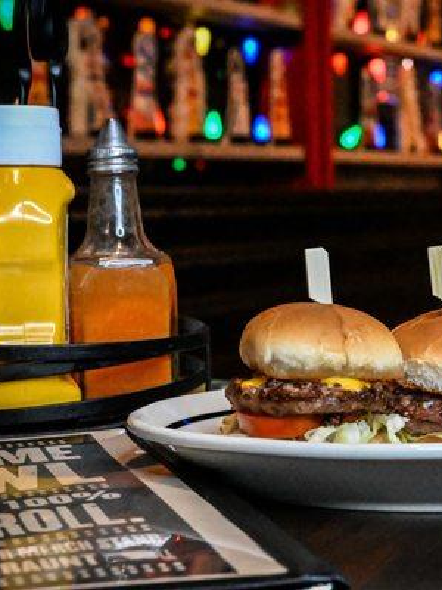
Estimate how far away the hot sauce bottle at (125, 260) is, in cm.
104.4
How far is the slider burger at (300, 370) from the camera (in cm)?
83.5
